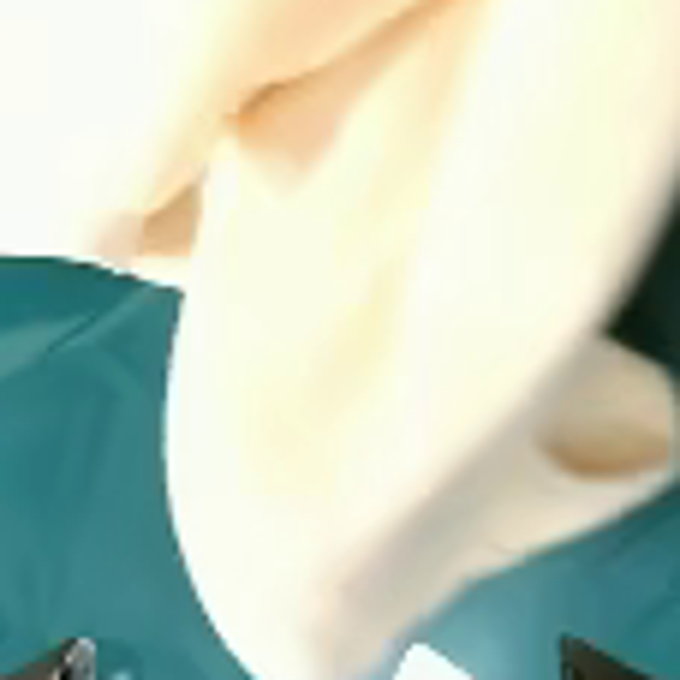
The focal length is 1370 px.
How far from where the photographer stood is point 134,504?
317 mm

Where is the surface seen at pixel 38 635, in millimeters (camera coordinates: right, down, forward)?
(-80, 79, 356)

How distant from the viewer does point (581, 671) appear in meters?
0.152

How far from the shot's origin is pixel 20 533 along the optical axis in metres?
0.347

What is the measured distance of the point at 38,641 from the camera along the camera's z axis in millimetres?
357

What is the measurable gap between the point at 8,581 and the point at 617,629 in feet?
0.577

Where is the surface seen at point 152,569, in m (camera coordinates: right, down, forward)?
(-0.045, 0.055, 0.321)

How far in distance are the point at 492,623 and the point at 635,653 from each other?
0.097 ft

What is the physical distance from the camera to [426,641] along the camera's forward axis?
27.7cm

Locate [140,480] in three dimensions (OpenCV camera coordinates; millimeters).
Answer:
(-46, 32, 314)

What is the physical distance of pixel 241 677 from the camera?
313 mm

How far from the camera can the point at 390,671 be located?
0.285 m

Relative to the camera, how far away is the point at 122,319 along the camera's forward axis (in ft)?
0.990

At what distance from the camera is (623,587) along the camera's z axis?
24.6cm
